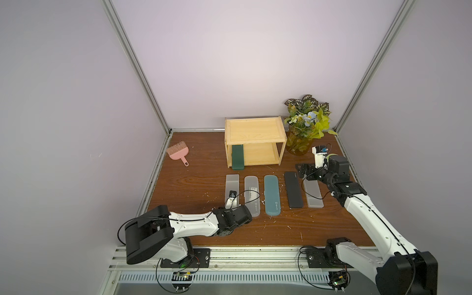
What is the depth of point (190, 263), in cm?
72.8
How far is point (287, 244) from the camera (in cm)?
77.9
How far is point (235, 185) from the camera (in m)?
0.94
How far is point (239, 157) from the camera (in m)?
1.04
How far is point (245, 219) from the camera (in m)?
0.67
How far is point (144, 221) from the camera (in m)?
0.46
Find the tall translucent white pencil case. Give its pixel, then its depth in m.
(314, 196), 0.702 m
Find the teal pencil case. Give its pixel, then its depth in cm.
(273, 205), 88.0 cm
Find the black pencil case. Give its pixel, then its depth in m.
(295, 194), 0.925 m
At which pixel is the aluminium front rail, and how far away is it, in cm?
(219, 258), 76.3 cm
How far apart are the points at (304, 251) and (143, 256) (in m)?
0.64
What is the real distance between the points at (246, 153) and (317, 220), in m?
0.51
